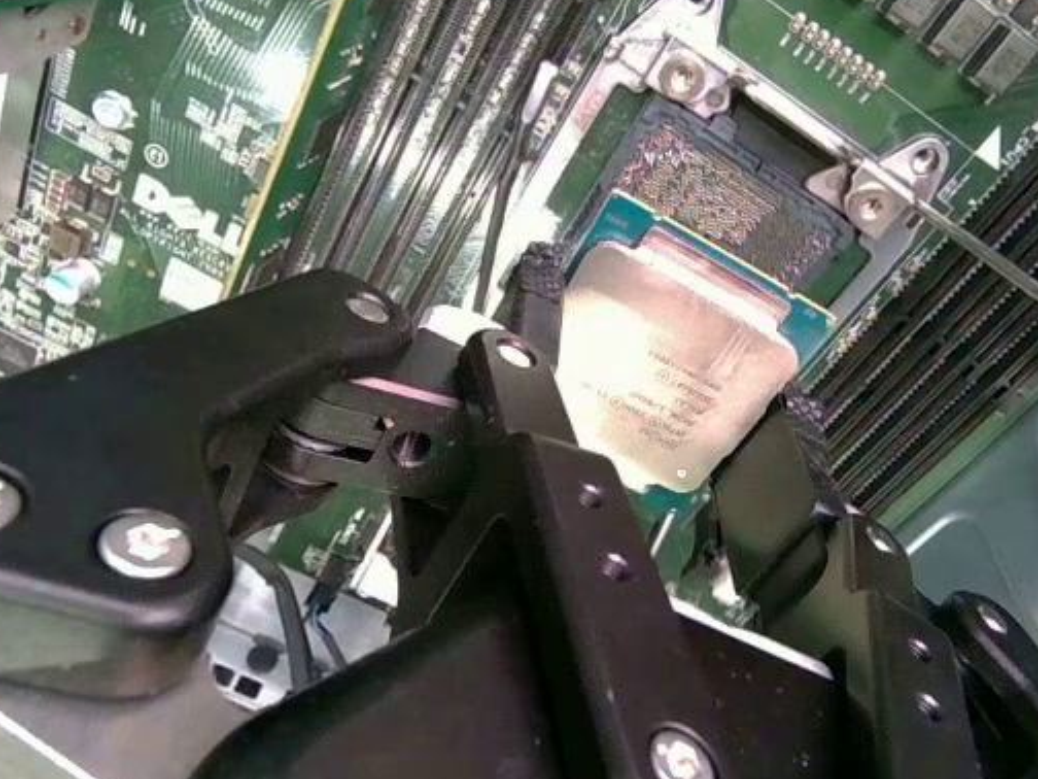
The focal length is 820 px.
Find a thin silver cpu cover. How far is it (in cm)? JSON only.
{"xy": [674, 357], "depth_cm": 14.3}
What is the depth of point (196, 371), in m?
0.080
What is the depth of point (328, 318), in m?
0.098
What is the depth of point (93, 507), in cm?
6.1
